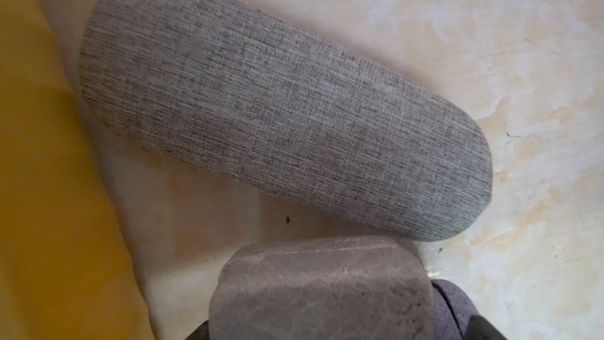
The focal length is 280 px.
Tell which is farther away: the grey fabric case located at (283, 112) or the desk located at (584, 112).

the desk

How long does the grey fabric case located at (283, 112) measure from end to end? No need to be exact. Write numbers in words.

six inches

